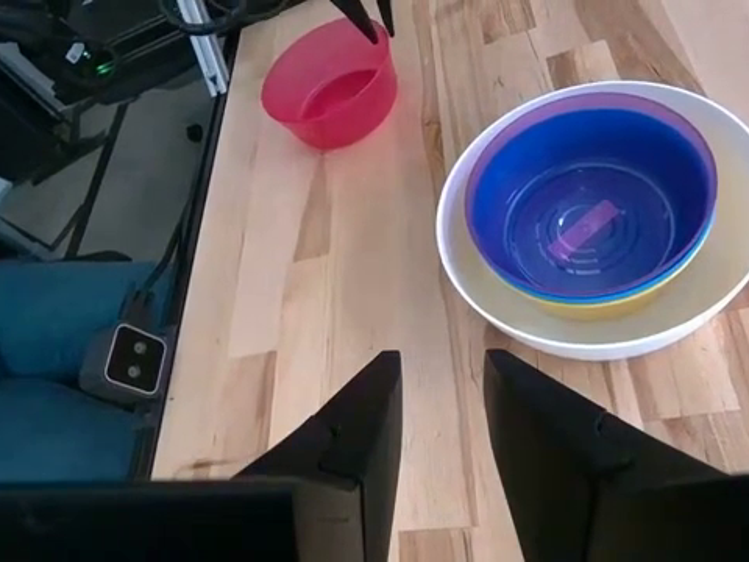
the yellow plastic bowl at (603, 306) distance from lens - 22.2 cm
claw tip to the blue plastic bowl at (596, 211) distance - 20.6 cm
